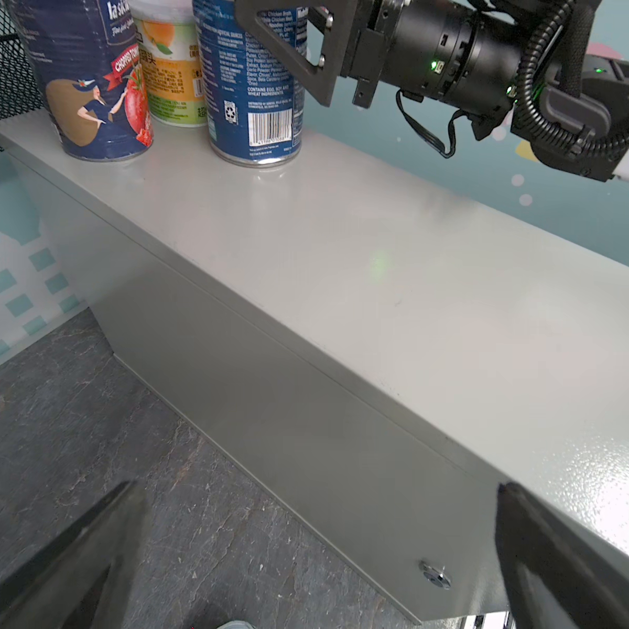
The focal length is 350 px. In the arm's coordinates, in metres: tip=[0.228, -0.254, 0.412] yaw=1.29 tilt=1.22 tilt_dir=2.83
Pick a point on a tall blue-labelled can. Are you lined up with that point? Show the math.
Tall blue-labelled can: pixel (252, 80)
Where the gripper would land if lowered straight down: (302, 552)
Gap right in the image ≈ -0.047 m
Gap up in the image ≈ 0.270 m
Image right, in the arm's axes = (cos(yaw), sin(yaw)) = (cos(1.29), sin(1.29)) = (0.277, 0.961)
Image up, in the arm's axes = (-sin(yaw), cos(yaw)) = (-0.961, 0.277)
Move = gap right × image right + gap up × image up = -0.047 × (0.277, 0.961) + 0.270 × (-0.961, 0.277) = (-0.272, 0.030) m
Goal = tip + move = (0.228, -0.254) + (-0.272, 0.030) = (-0.044, -0.224) m
Length of the move = √((-0.272)² + 0.030²) = 0.274 m
Lined up (within 0.02 m)? 0.274 ≥ 0.02, so no
